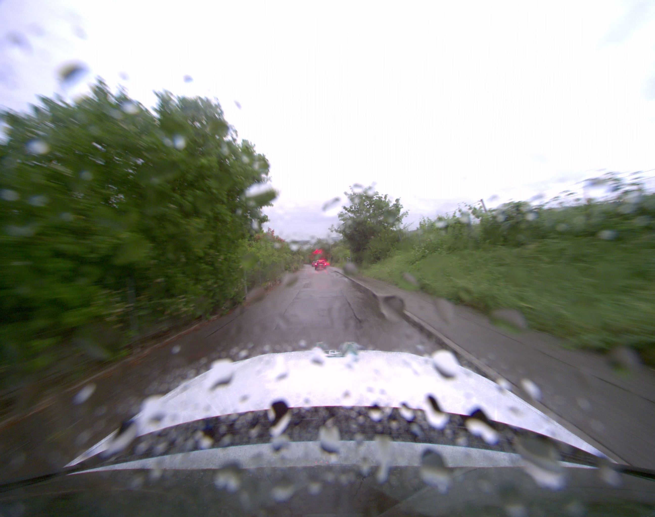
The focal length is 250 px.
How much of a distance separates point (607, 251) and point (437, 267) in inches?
202

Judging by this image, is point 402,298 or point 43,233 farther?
point 402,298

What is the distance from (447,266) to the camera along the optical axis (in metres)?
8.79

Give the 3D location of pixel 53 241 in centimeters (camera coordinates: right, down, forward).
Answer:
(-285, -16, 251)

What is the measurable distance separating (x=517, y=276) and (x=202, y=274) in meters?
7.43

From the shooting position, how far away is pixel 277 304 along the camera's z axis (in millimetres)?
8132

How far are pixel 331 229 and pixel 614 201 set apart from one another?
1886 cm

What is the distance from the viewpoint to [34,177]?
2476mm

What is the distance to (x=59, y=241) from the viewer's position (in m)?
2.48

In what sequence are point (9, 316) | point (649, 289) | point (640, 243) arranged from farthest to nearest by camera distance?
point (640, 243) > point (649, 289) > point (9, 316)

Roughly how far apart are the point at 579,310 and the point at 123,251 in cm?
664

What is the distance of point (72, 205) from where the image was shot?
283cm

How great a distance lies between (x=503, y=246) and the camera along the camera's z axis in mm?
7477

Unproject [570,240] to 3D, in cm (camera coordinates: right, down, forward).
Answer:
(519, -36, 534)

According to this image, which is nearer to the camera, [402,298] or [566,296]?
[566,296]

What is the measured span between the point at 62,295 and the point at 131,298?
1.25 m

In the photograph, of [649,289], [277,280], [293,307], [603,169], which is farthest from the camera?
[277,280]

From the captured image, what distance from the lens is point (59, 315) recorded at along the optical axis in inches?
115

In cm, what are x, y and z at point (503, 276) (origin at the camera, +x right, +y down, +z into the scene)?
(441, 50, 630)

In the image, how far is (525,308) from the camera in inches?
180

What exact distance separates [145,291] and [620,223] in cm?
890

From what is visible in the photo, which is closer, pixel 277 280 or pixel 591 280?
pixel 591 280

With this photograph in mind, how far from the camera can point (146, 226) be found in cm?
399
